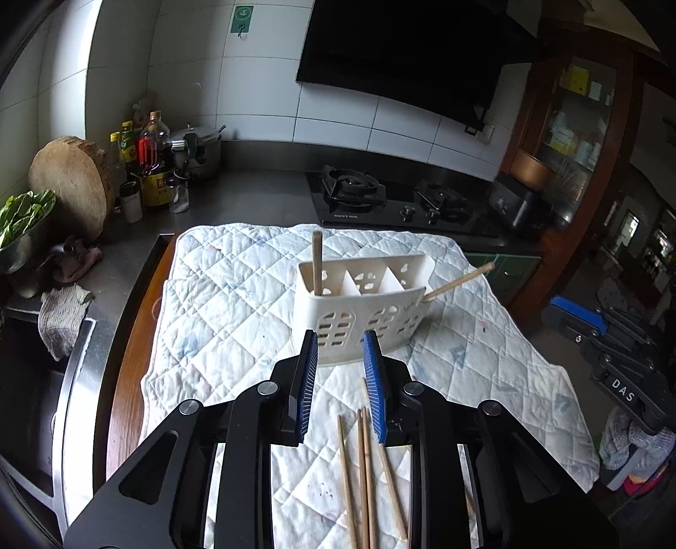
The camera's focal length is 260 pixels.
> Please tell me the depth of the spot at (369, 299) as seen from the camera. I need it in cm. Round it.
about 28 centimetres
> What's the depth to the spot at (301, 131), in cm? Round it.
about 95 centimetres
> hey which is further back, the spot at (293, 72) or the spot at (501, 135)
the spot at (501, 135)
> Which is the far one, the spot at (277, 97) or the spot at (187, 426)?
the spot at (277, 97)
